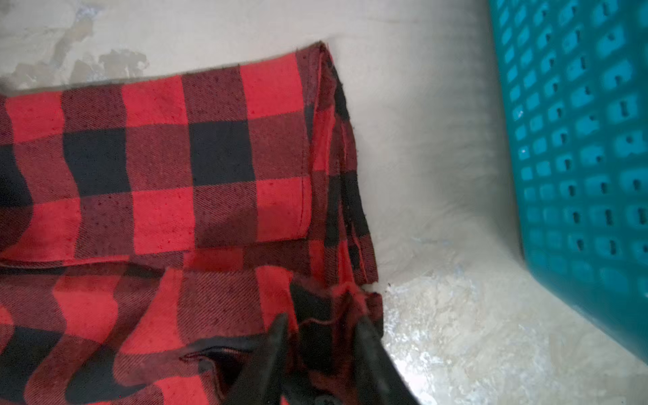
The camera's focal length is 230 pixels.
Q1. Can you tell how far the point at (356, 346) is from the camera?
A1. Looks like 83 mm.

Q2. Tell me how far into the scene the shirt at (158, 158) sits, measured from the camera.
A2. Looks like 142 mm.

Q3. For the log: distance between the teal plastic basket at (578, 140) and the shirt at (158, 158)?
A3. Around 210 mm, point to point.

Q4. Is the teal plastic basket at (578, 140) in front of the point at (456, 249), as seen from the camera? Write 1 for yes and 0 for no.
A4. 1

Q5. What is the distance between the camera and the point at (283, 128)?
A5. Somewhere near 141 mm.

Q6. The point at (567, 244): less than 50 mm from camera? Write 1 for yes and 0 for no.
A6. 0

